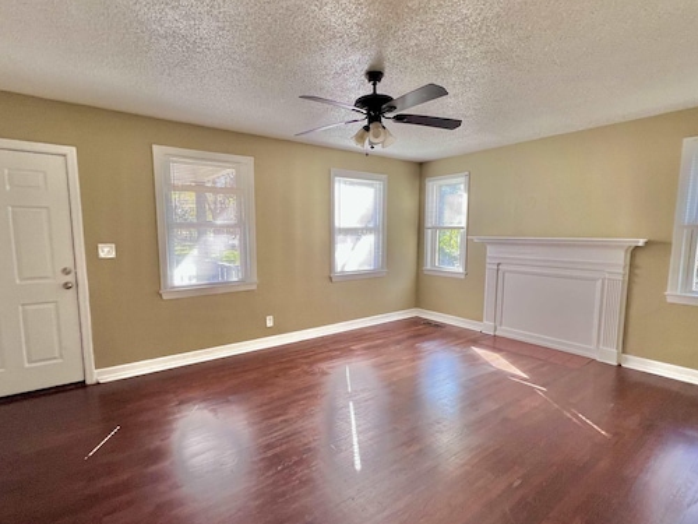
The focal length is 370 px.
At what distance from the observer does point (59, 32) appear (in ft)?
6.96

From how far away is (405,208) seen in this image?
5856 mm

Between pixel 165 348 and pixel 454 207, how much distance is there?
430 cm

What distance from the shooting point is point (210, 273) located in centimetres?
404

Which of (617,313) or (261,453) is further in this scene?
(617,313)

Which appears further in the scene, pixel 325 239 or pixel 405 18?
pixel 325 239

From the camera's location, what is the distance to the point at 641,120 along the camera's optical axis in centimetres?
371

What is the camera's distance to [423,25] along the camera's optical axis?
208 cm

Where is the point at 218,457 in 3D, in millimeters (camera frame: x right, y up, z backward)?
(-815, -1221, -2251)

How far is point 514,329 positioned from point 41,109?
5419 mm

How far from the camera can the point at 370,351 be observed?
431 centimetres

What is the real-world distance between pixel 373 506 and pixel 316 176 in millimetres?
3804

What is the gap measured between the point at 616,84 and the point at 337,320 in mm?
3845

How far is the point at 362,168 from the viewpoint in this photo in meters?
5.26

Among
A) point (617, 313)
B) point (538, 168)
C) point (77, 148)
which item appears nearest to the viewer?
point (77, 148)

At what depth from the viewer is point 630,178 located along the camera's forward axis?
3.82 m

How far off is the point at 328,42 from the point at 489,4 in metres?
0.88

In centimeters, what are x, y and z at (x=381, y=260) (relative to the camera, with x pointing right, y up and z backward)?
(49, 1, -562)

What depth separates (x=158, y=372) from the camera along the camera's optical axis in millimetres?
3663

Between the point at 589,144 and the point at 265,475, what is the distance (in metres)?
4.46

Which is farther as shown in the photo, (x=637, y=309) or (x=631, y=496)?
(x=637, y=309)

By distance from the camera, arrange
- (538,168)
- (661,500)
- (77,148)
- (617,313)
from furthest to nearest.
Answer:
(538,168) → (617,313) → (77,148) → (661,500)

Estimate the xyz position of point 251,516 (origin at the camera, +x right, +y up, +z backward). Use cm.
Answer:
(-48, -126, -178)
